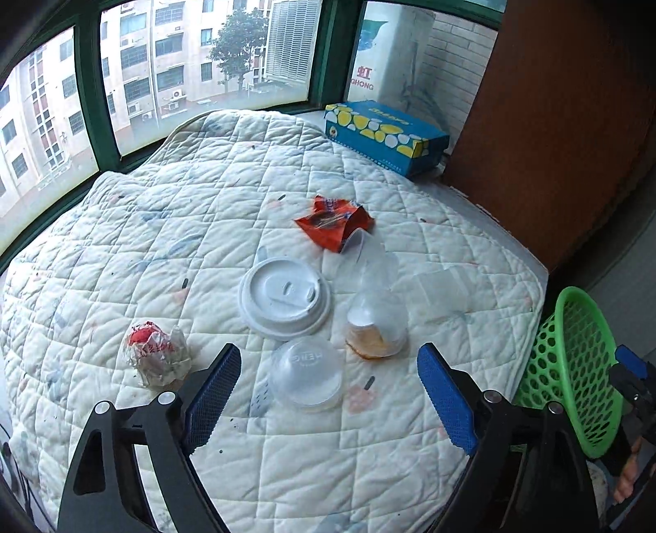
1. Where along the depth axis is the red snack packet at pixel (334,222), counting from the camera? Say it as you would aloud.
Two hundred ninety-three millimetres.
2. The blue tissue box at pixel (386,137) closer than 800 millimetres to the lens?
Yes.
3. Length of the straight line joining the crumpled red-and-white wrapper at pixel (156,355) and the red snack packet at pixel (334,222)? Say it as you would aloud.
Two hundred thirty-four millimetres.
4. Figure out whether the crumpled red-and-white wrapper at pixel (156,355) or the white coffee-cup lid at pixel (285,297) is nearer the camera.
The crumpled red-and-white wrapper.
5. Which sits in front relative to the camera, the surface at (447,403) or the surface at (226,117)?
The surface at (447,403).
